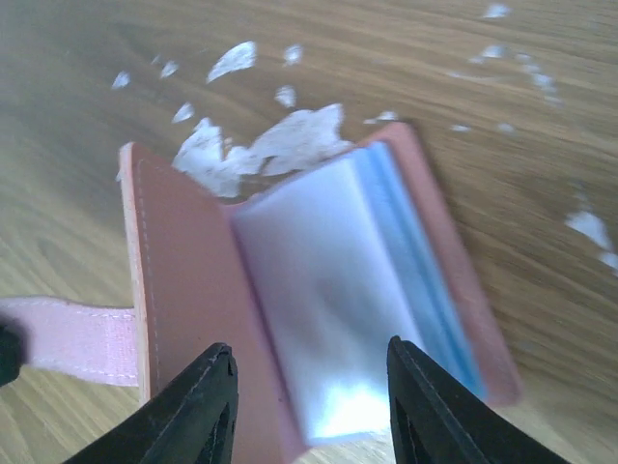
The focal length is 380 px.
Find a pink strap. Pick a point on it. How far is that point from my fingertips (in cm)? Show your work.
Where the fingertips would meet: at (312, 363), depth ~ 9.6 cm
Pink strap: at (84, 342), depth ~ 9.8 cm
Ahead = object depth - fingertip depth = 9.8 - 9.6 = 0.2 cm
Right of the fingertips ~ -6.0 cm
Down from the fingertips ~ -0.4 cm
Total distance = sqrt(ahead**2 + right**2 + down**2) = sqrt(0.2**2 + (-6.0)**2 + (-0.4)**2) = 6.0 cm
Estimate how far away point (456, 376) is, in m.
0.13
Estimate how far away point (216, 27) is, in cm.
18.5
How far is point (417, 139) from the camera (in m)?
0.14
